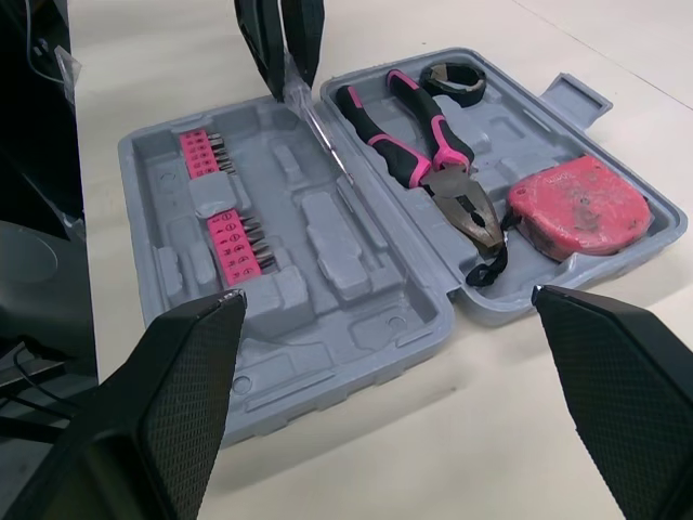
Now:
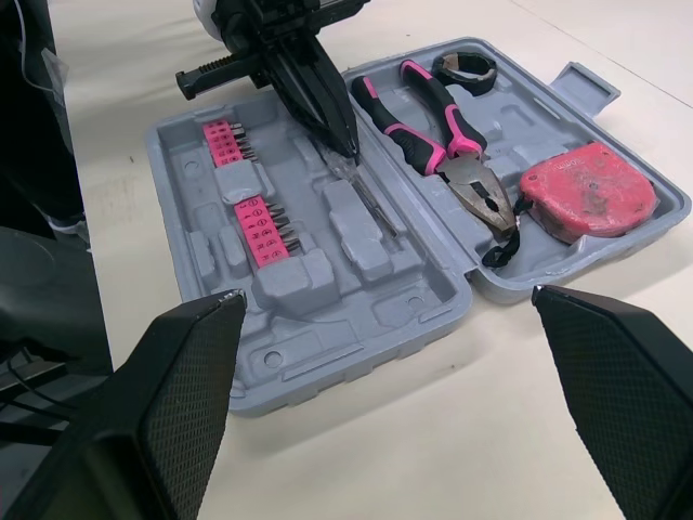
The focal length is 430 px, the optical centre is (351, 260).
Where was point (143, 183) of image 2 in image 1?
[116, 195]
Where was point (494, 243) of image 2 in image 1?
[479, 260]
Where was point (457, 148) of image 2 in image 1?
[443, 160]
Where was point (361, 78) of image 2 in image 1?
[345, 87]
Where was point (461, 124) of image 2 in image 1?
[448, 135]
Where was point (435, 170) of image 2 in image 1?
[420, 183]
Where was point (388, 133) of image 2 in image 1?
[371, 144]
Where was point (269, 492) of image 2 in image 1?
out of view
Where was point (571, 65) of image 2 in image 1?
[561, 76]
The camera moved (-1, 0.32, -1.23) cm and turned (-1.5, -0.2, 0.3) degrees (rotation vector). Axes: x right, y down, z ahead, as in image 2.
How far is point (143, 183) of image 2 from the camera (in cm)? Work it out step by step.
Same point in image 1: (116, 195)
Lens distortion: small
Corrected for the turn = (116, 195) rotated by (1.5, 0.2, -0.3) degrees = (117, 185)
Shift in x = 117 − 143 = -26 px
Pixels from centre = 117 − 351 = -234 px
Depth = (focal length × move right − pixels from centre × move ahead) / shift = (430 × (-1) − (-234) × (-1.23)) / (-26) = (-430 − 287.82) / (-26) = -717.82 / (-26) = 27.6 cm
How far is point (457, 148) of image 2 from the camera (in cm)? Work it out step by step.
Same point in image 1: (443, 160)
Lens distortion: small
Corrected for the turn = (443, 160) rotated by (1.5, 0.2, -0.3) degrees = (445, 147)
Shift in x = 445 − 457 = -12 px
Pixels from centre = 445 − 351 = 94 px
Depth = (focal length × move right − pixels from centre × move ahead) / shift = (430 × (-1) − 94 × (-1.23)) / (-12) = (-430 − (-115.62)) / (-12) = -314.38 / (-12) = 26.2 cm
